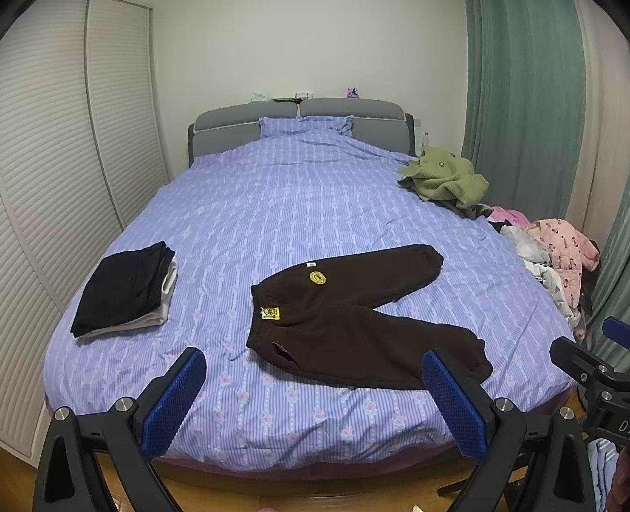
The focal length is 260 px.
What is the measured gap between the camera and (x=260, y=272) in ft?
2.278

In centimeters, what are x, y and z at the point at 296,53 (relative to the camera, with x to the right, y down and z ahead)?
(-15.3, -171.9, 171.2)

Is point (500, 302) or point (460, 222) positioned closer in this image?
point (500, 302)

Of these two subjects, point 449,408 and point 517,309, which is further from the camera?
point 517,309

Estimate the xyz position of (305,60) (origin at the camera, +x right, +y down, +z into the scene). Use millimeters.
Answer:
(-79, -1658, 1753)

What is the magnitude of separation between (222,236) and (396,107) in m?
1.832

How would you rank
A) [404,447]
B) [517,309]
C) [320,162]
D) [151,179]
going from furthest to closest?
[151,179] → [320,162] → [517,309] → [404,447]

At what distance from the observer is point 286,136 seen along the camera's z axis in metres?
1.699

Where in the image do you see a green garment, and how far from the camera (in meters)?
[444, 178], 1.021 meters

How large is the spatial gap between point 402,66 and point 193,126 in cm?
185.3

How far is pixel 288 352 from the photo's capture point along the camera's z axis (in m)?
0.458

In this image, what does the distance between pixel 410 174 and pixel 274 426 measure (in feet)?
3.643

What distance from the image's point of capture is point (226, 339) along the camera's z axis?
53.6 cm

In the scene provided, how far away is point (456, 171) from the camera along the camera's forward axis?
102.4cm

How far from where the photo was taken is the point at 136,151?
1685mm

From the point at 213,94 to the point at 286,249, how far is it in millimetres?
1981

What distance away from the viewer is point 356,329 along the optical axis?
51.7 cm

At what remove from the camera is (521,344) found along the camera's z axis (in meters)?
0.478

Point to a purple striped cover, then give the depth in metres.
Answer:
[300,208], 0.972 metres
